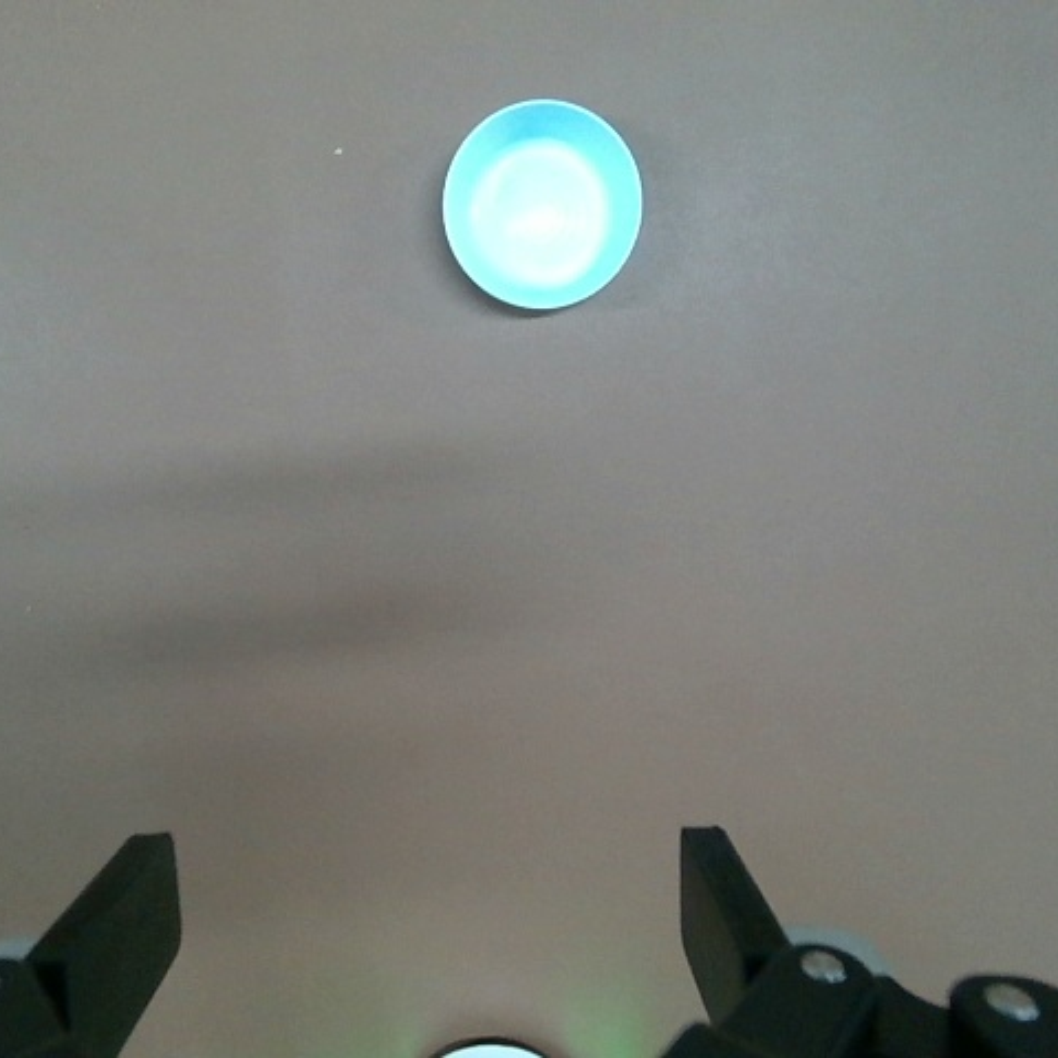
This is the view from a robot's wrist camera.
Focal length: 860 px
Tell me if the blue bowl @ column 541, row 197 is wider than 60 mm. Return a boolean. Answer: true
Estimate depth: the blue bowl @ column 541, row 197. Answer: approx. 55.2 cm
